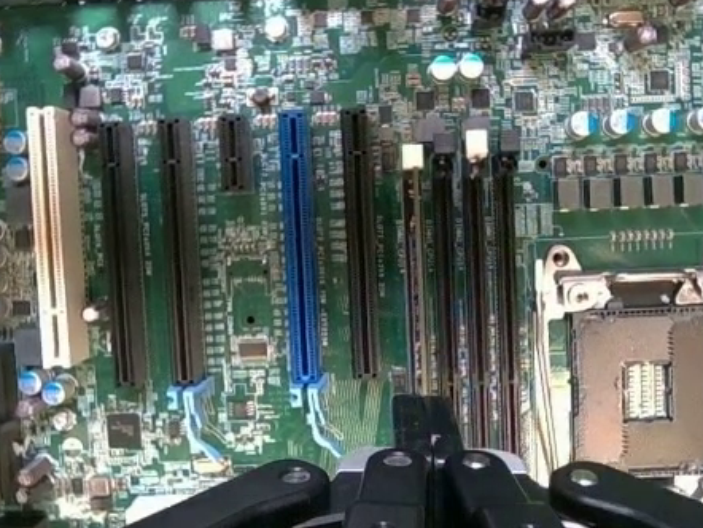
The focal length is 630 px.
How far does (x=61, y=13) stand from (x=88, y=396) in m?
0.134

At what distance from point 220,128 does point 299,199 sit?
35 mm

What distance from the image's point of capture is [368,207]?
0.208 meters

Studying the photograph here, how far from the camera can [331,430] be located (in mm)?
222

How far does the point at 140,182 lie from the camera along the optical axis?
0.218 meters

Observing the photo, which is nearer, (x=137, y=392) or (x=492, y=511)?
(x=492, y=511)

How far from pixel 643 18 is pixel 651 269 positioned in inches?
3.36

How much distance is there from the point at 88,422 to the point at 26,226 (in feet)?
0.237

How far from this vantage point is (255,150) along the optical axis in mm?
215

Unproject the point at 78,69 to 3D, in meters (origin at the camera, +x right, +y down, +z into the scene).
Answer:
(-0.092, -0.066, 0.211)

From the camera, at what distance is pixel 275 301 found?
8.64 inches

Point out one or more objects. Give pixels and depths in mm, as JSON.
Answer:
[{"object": "empty CPU socket", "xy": [648, 379], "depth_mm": 212}]

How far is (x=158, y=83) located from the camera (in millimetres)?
215

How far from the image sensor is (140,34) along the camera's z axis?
0.701 feet

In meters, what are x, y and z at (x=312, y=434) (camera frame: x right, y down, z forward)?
(-0.013, 0.059, 0.222)

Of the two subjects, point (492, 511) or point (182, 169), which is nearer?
point (492, 511)

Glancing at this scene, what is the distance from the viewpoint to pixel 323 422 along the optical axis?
0.218m

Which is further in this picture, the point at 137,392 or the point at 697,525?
the point at 137,392
